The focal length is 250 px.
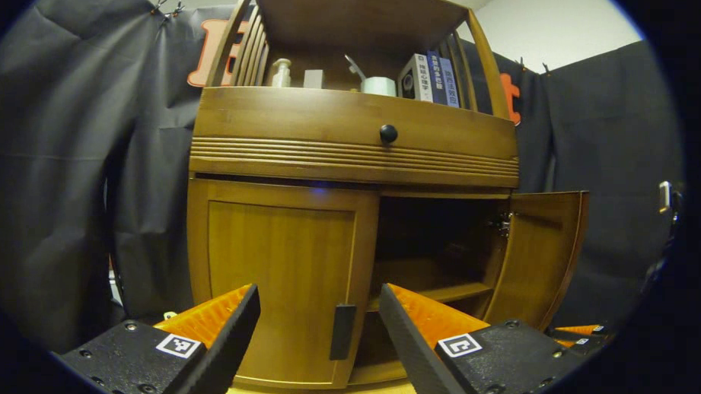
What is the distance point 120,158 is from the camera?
0.429m

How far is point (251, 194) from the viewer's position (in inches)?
11.65

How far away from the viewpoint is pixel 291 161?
0.993ft

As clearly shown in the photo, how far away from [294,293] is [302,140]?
246 millimetres

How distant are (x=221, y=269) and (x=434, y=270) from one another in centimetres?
45.0

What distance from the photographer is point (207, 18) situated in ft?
1.765

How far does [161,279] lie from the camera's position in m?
0.557

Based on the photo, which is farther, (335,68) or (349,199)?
(335,68)

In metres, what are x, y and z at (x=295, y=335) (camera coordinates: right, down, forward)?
(-0.080, 0.261, 0.332)

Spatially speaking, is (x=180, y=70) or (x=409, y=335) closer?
(x=409, y=335)

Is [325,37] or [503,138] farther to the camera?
[325,37]

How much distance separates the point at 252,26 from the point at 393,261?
2.502ft

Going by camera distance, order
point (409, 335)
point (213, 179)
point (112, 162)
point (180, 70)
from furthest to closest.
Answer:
point (180, 70) → point (112, 162) → point (213, 179) → point (409, 335)

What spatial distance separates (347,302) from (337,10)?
732mm

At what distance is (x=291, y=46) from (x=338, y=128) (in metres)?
0.551

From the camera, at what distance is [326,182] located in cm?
31.8

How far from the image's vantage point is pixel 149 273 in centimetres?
51.3

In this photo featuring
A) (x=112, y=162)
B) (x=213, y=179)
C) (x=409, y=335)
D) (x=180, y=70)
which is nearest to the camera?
(x=409, y=335)

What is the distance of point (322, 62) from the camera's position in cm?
62.3

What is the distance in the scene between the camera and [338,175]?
1.041 ft

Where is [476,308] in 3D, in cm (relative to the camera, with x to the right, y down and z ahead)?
(27.0, 26.9, 41.5)

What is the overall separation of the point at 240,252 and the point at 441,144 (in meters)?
0.341

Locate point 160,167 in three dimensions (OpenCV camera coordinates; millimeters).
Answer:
(-562, -88, 562)
